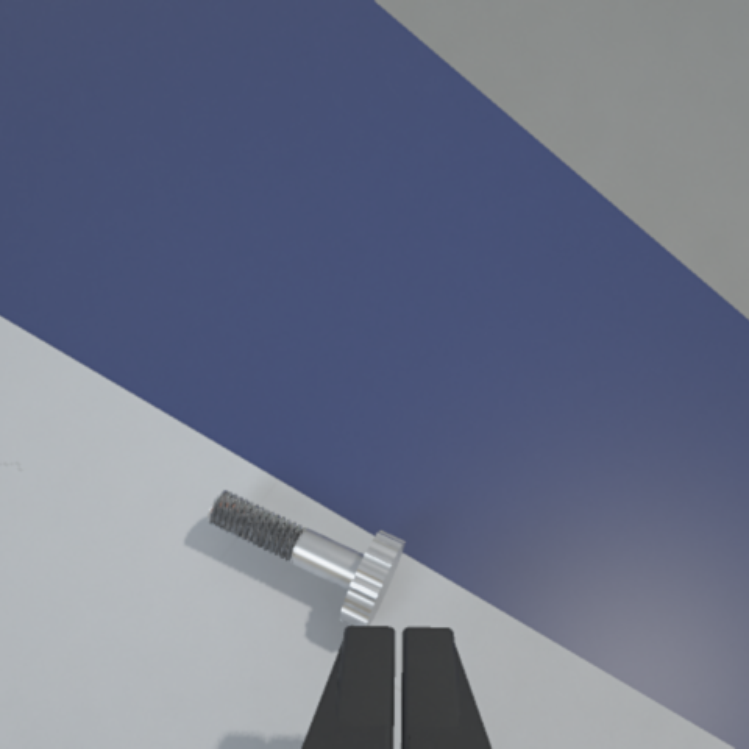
forward TCP travel left to the bolt: 0.034 meters
fingers-to-spot at [731, 718] vertical offset, tool frame: 0.033 meters down
fingertip distance (the spot at [245, 553]): 0.057 meters
pre-approach TCP alignment for the spot at [509, 465]: 0.026 meters to the right, 0.004 meters up
